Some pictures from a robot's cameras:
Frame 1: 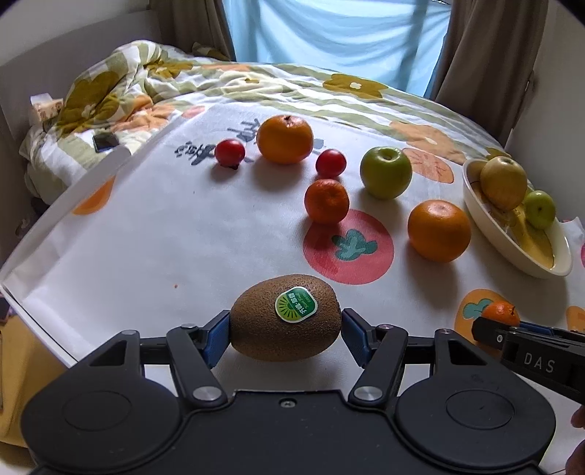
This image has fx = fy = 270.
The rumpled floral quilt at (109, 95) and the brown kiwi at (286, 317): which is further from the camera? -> The rumpled floral quilt.
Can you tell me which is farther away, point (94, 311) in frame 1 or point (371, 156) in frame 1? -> Point (371, 156) in frame 1.
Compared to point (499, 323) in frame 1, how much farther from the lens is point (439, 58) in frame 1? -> About 87.5 cm.
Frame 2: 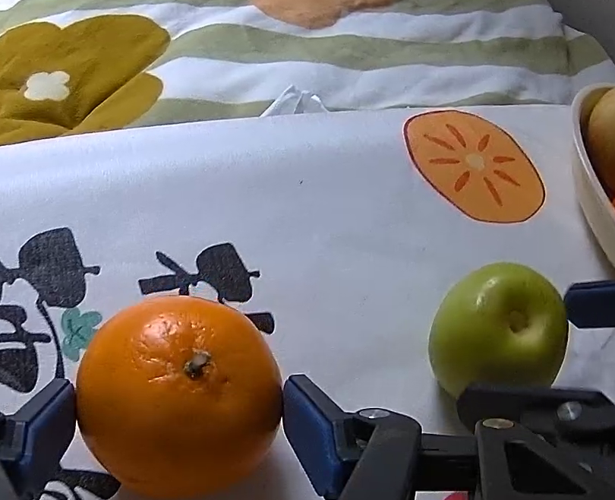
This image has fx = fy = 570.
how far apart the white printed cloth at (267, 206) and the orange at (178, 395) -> About 12.8 cm.
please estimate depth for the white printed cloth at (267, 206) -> About 24.6 cm.
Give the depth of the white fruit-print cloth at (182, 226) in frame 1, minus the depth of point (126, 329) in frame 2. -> 8.2 cm.
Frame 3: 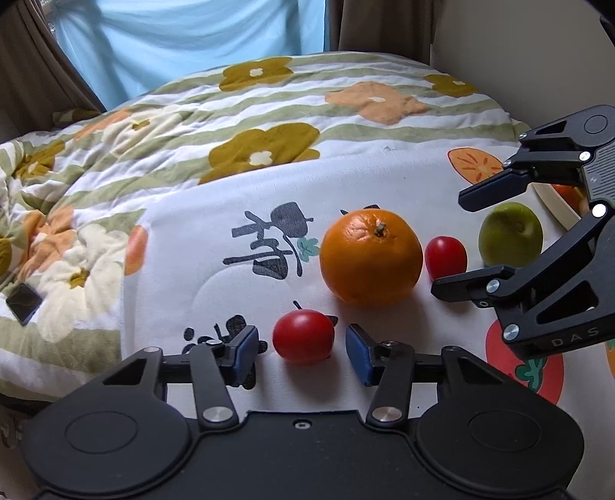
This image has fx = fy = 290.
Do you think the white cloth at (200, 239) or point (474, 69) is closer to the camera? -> The white cloth at (200, 239).
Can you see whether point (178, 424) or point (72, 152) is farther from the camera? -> Point (72, 152).
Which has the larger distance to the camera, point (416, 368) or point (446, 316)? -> Point (446, 316).
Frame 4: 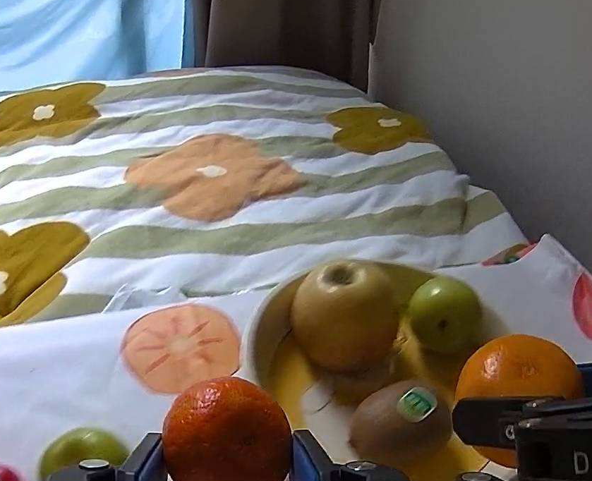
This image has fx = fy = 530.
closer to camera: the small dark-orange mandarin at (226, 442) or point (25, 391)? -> The small dark-orange mandarin at (226, 442).
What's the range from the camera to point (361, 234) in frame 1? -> About 23.4 cm.
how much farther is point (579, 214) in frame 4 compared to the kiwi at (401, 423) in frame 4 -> About 65.4 cm.
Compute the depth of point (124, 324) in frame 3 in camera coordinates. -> About 16.4 cm.
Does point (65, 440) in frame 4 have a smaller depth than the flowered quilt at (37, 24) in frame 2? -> Yes.
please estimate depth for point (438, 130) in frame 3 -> About 62.2 cm.
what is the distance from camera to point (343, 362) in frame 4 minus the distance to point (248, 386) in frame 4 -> About 18.8 cm.
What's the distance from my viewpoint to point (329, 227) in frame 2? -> About 24.7 cm.
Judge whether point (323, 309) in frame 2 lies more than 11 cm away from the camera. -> Yes.
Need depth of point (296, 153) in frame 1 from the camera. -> About 26.6 cm.
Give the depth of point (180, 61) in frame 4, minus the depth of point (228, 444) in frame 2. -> 142.3 cm.
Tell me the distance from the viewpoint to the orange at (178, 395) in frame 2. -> About 13.0 cm.
